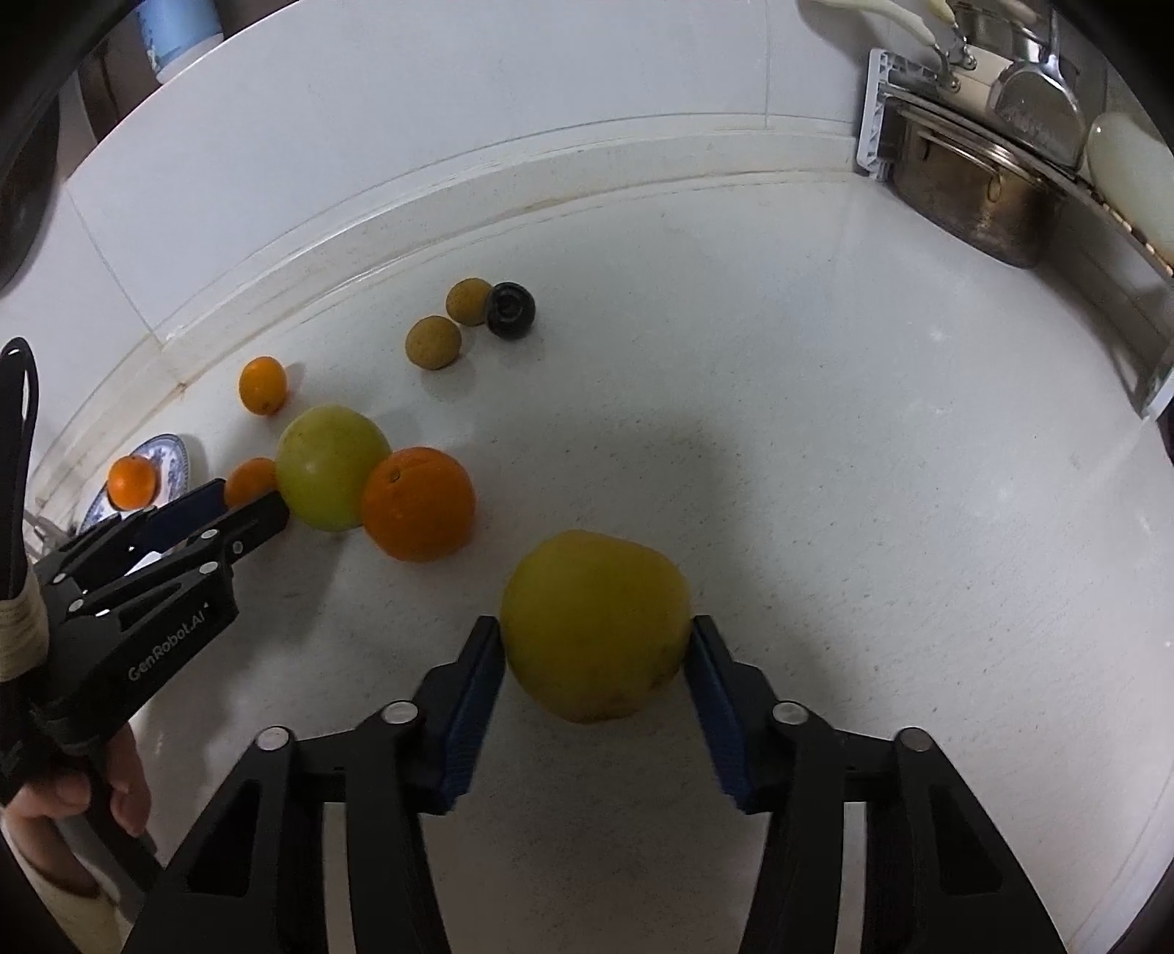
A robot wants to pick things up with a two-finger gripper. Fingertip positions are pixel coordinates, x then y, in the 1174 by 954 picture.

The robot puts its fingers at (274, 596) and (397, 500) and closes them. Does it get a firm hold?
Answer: No

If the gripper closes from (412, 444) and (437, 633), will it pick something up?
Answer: Yes

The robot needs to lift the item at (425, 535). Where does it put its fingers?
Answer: [[368, 578], [495, 467]]

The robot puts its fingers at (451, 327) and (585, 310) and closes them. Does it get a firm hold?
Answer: No

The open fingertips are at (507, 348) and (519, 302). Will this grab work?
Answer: Yes

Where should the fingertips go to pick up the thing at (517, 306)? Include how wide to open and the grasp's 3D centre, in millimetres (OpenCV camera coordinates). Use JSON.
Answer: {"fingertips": [[485, 355], [538, 298]], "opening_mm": 49, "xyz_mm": [-39, -89, 209]}

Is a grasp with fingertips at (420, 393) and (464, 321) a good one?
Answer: No

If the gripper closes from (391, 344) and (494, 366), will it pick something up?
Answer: Yes

